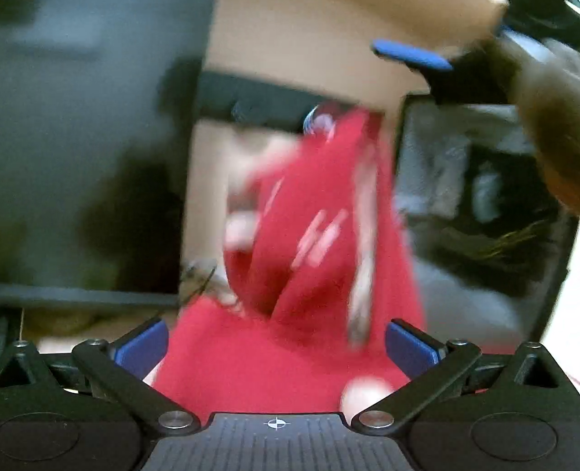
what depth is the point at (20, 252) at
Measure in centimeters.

24.4 cm.

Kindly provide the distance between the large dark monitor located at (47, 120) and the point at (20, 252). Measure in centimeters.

12.8 cm.

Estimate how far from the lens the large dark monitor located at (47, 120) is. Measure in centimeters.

23.2 cm.

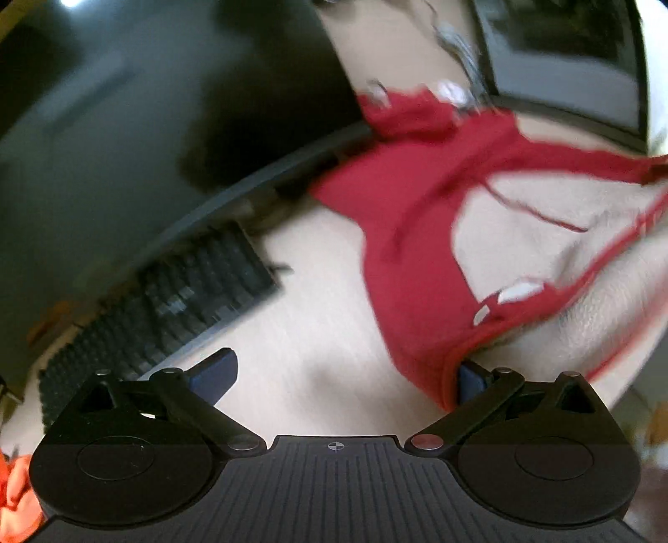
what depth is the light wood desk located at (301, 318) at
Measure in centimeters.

28.9 cm.

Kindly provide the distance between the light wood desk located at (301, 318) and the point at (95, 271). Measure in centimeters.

24.5 cm.

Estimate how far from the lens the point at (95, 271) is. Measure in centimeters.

27.0 cm.

